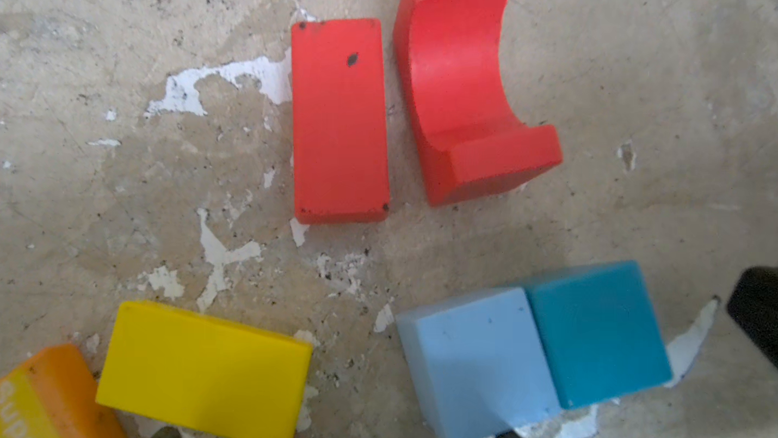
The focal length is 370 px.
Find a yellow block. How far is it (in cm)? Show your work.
Position in the image: (205, 373)
Endpoints: (108, 349), (301, 399)
Span in pixels = sqrt((301 - 108)^2 + (399 - 349)^2) = 199 px
Real span: about 5.8 cm
Distance = focal length * real span / span in pixels = 370 * 5.8 / 199 = 10.8 cm
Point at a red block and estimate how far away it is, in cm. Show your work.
Position in the image: (336, 49)
Endpoints: (293, 123), (385, 119)
Span in pixels = sqrt((385 - 293)^2 + (123 - 119)^2) = 92 px
Real span: about 2.9 cm
Distance = focal length * real span / span in pixels = 370 * 2.9 / 92 = 11.7 cm
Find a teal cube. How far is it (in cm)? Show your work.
Position in the image: (590, 303)
Endpoints: (543, 346), (654, 313)
Span in pixels = sqrt((654 - 543)^2 + (346 - 313)^2) = 116 px
Real span: about 2.9 cm
Distance = focal length * real span / span in pixels = 370 * 2.9 / 116 = 9.2 cm
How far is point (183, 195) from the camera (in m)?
0.127
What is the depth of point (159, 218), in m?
0.126
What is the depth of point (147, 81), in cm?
13.1
